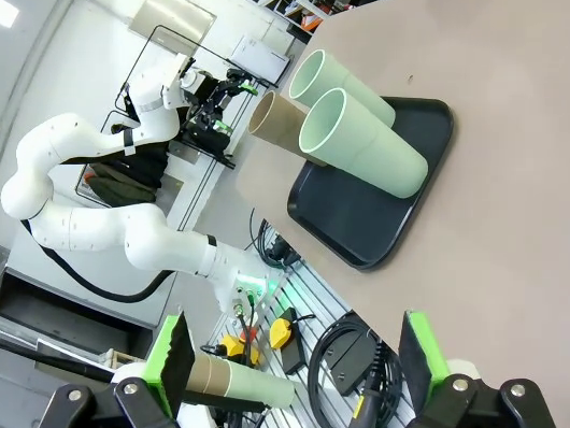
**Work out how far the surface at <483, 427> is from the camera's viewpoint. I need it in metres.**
That's 0.093 m.

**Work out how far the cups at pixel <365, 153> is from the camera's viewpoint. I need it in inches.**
I'd say 17.3 in.

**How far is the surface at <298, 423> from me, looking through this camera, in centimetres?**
It's 71.5 cm away.

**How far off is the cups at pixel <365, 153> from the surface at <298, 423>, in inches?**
About 22.4 in apart.

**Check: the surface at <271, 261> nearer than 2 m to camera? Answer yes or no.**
Yes

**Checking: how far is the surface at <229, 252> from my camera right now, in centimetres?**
Depth: 100.3 cm.

